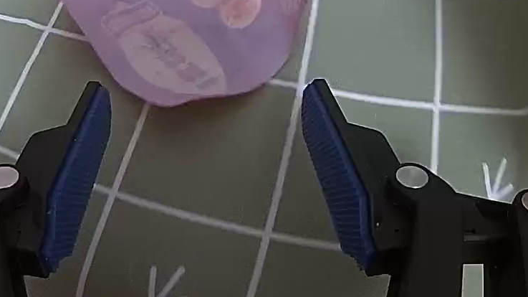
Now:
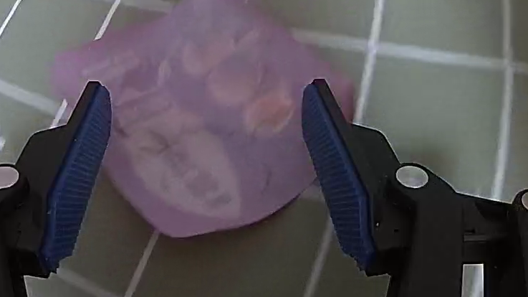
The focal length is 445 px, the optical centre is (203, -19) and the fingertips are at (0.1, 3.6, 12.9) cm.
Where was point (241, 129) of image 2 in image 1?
[218, 24]
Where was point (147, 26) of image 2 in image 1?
out of view
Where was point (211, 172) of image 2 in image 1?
[199, 63]
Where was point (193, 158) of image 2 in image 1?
[181, 51]
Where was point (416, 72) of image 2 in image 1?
out of view
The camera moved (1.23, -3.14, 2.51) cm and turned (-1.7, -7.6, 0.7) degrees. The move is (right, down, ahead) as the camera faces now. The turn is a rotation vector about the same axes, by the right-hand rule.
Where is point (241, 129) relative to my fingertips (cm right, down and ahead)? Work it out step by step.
Match in image 1: (218, 24)
Lens distortion: small
With the camera's turn undone = (218, 24) rotated by (1.7, 7.6, -0.7) degrees = (278, 11)
Shift in y = 11 - 129 = -118 px
Pixels from centre = 11 - (-19) = 30 px
Depth = (focal length · move down - pixels from centre · move ahead) / shift = (445 · (-3.14) - 30 · 2.51) / (-118) = (-1397.3 - 75.3) / (-118) = -1472.6 / (-118) = 12.5 cm
Right of the camera = (x - centre x) · depth / focal length = (241 - 203) · 12.5 / 445 = 1.1 cm
Down from the camera = (y - centre y) · depth / focal length = (129 - (-19)) · 12.5 / 445 = 4.2 cm
Offset = (right, down, depth) - fingertips = (1.1, 4.2, 12.5) - (0.1, 3.6, 12.9) = (1.0, 0.6, -0.4) cm
If I closed now, would that point be between the fingertips? yes
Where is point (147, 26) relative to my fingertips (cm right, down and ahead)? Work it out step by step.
Match in image 1: out of view, so can't triangulate
Depth by eye ≈ 15.8 cm
Right of the camera = (x - centre x) · depth / focal length = (147 - 203) · 15.8 / 445 = -2.0 cm
Down from the camera = (y - centre y) · depth / focal length = (26 - (-19)) · 15.8 / 445 = 1.6 cm
Offset = (right, down, depth) - fingertips = (-2.0, 1.6, 15.8) - (0.1, 3.6, 12.9) = (-2.1, -2.0, 2.9) cm
If I closed now, would that point be between the fingertips? no
